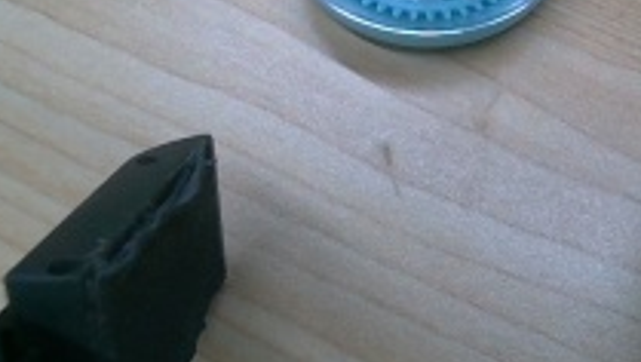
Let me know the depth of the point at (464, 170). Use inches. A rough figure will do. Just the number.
4
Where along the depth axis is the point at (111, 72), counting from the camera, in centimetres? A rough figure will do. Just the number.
13
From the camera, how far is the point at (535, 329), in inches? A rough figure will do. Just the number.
4
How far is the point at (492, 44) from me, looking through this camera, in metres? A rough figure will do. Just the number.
0.12
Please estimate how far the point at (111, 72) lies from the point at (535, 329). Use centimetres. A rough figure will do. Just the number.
9
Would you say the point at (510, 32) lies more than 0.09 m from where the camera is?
yes
